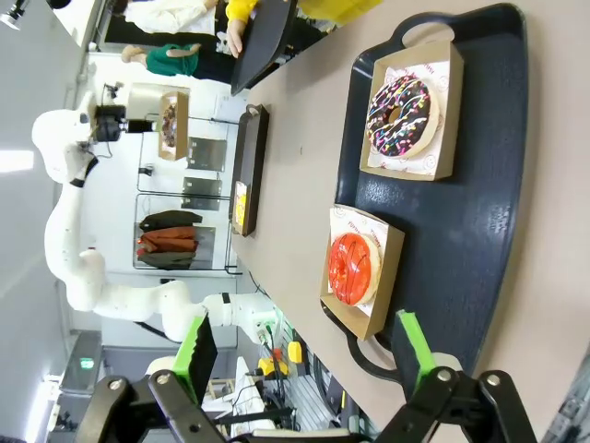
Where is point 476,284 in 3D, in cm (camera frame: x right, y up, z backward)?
(16.7, -5.1, -27.7)

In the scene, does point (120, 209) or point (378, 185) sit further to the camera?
point (120, 209)

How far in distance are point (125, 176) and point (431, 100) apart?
4270mm

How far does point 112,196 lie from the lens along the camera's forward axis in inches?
150.69

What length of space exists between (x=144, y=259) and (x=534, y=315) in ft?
14.064

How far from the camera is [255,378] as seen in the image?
1.113 meters

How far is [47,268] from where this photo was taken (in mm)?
3060

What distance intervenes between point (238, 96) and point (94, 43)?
2.174 metres

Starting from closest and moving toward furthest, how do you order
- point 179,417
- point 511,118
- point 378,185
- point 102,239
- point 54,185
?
point 179,417 < point 511,118 < point 378,185 < point 54,185 < point 102,239

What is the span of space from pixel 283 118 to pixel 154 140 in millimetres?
3714

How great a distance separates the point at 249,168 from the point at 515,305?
89.4cm

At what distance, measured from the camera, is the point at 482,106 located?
0.893 feet

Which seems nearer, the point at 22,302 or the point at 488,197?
the point at 488,197

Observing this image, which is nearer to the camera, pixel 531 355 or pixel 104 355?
pixel 531 355

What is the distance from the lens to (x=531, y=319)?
221 mm

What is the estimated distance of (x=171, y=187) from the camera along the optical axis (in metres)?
4.104

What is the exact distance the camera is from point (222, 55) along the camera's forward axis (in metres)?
2.668

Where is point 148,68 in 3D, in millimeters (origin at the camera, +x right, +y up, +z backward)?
(-1244, 1357, -2430)

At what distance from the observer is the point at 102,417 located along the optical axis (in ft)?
0.235

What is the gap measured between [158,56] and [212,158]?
1.945m

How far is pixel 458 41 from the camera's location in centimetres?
29.0

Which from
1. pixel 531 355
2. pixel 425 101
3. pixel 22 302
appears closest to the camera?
pixel 531 355

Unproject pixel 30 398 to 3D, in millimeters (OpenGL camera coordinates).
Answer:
(-2565, -1635, -2199)
